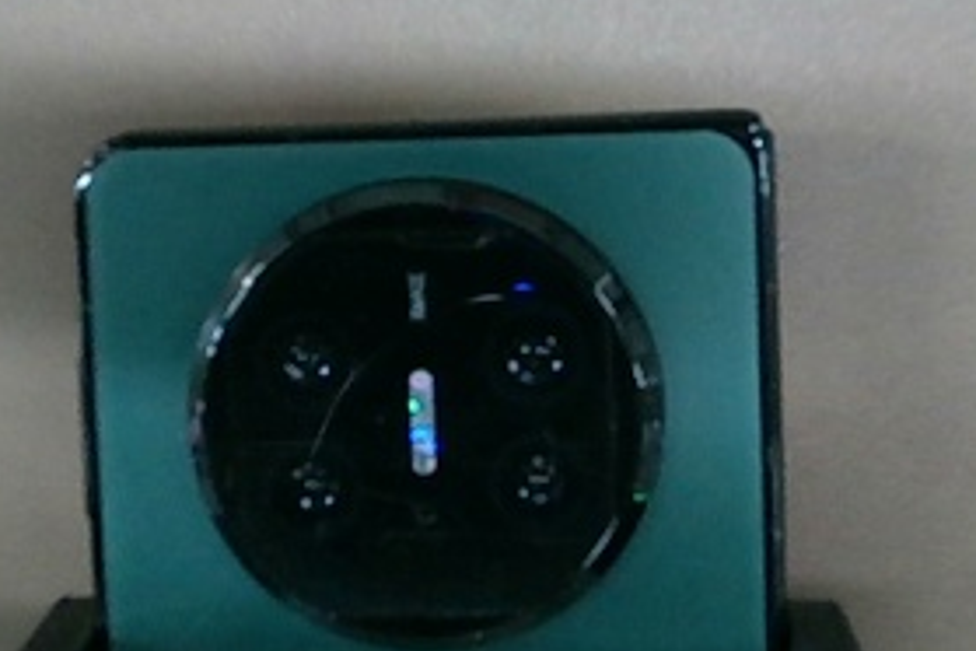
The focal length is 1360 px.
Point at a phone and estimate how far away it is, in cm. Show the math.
Pixel: (432, 386)
Edge pixels: (96, 551), (778, 535)
Span in the image = sqrt((778 - 96)**2 + (551 - 535)**2) = 682 px
Actual span ~ 6.7 cm
Distance from the camera = focal length * actual span / span in the image = 1360 * 6.7 / 682 = 13.4 cm
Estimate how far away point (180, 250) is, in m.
0.13
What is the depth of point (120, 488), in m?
0.13
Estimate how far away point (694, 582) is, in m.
0.13
